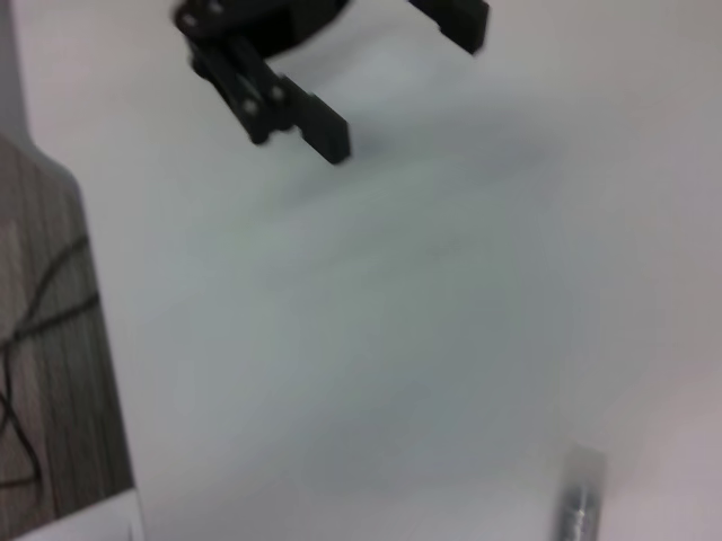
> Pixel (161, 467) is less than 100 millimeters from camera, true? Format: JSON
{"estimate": false}
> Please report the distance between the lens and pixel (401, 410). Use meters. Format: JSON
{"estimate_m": 0.288}
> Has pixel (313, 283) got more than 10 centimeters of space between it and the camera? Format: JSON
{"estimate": true}
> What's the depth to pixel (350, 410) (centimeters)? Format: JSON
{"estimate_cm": 29.2}
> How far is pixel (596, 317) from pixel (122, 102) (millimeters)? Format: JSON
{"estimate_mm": 296}
